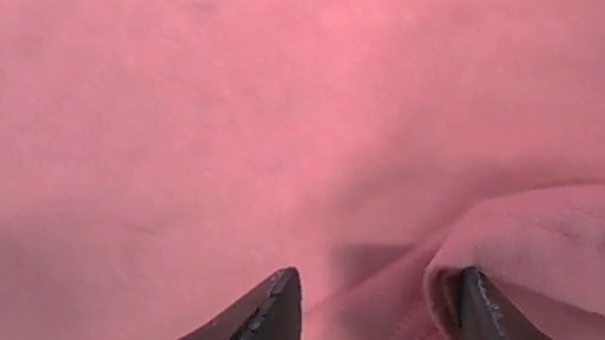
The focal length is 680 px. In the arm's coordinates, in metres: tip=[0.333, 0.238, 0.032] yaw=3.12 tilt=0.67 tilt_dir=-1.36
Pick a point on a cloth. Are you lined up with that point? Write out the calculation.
Cloth: pixel (174, 44)
Going straight down, the gripper lands at: (392, 267)
Offset right in the picture ~ -0.053 m
Offset up in the picture ~ 0.053 m
Picture right, in the arm's axes = (cos(yaw), sin(yaw)) = (cos(3.12), sin(3.12)) = (-1.000, 0.022)
Picture up, in the arm's axes = (-sin(yaw), cos(yaw)) = (-0.022, -1.000)
Move = offset right * picture right + offset up * picture up = -0.053 * (-1.000, 0.022) + 0.053 * (-0.022, -1.000) = (0.052, -0.054) m
Target = tip + move = (0.333, 0.238) + (0.052, -0.054) = (0.385, 0.184) m
Distance to move = sqrt(0.052**2 + (-0.054)**2) = 0.075 m
Lined up (within 0.02 m)? 0.075 >= 0.02, so no
